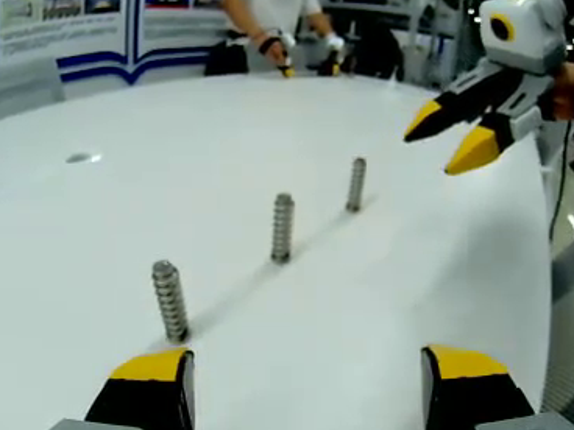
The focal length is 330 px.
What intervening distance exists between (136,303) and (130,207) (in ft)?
0.462

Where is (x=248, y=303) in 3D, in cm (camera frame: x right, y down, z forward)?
(-2.7, 6.2, 22.5)

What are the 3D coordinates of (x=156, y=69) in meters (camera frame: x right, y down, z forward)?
(-0.953, -1.038, 2.088)

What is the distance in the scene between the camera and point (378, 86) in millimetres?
1313

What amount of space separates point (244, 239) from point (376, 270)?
118mm

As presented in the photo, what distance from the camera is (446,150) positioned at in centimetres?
58.2

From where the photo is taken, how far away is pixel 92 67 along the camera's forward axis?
1713mm

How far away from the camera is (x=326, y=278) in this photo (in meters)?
0.254

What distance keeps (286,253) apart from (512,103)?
0.226 m

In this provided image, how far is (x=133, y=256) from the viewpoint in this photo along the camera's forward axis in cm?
25.5

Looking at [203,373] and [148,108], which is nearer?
[203,373]

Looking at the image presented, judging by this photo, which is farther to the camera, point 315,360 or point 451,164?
point 451,164

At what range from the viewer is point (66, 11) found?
54.27 inches

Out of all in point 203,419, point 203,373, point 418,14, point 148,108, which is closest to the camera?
point 203,419

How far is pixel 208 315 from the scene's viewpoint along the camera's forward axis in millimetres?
211

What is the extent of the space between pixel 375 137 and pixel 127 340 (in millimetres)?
549

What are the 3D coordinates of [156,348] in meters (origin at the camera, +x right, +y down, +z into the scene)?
(-0.081, 0.084, 0.183)

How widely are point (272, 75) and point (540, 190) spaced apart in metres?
1.139

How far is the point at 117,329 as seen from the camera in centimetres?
18.9

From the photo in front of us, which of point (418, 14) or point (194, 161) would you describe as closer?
point (194, 161)

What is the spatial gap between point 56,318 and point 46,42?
2064mm

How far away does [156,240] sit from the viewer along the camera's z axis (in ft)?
0.911

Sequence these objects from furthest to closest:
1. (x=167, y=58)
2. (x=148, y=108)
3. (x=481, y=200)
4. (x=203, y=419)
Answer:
(x=167, y=58)
(x=148, y=108)
(x=481, y=200)
(x=203, y=419)
